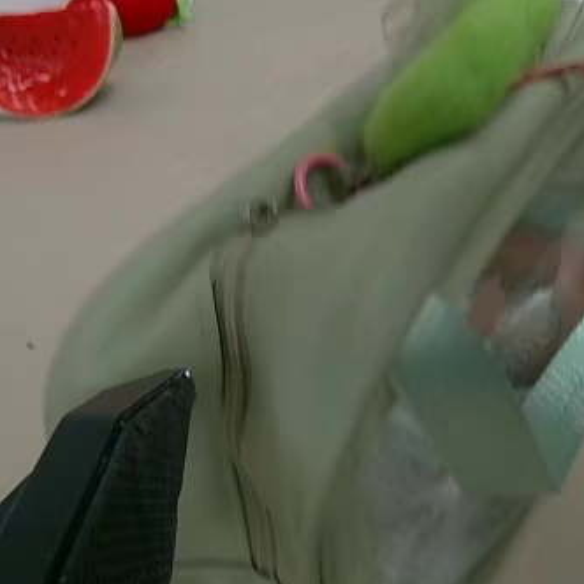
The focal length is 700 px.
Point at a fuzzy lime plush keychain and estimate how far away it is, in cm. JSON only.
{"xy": [459, 81], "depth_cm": 16.0}
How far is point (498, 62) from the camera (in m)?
0.167
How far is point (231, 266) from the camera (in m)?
0.137
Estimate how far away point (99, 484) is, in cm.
6.8
